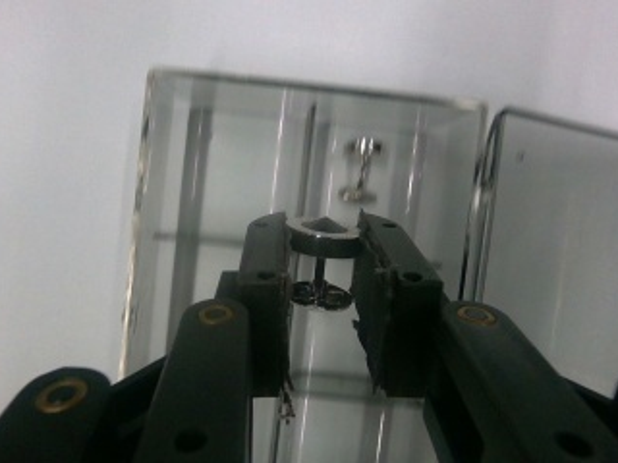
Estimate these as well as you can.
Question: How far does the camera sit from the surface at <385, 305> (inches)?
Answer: About 3.1 inches

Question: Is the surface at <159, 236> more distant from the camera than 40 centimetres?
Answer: No

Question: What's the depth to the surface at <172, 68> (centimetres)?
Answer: About 18.8 centimetres

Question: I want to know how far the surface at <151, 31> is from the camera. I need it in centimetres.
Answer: About 18.6 centimetres

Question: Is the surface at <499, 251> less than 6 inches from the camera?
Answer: No

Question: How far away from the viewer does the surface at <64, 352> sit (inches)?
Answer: About 7.5 inches

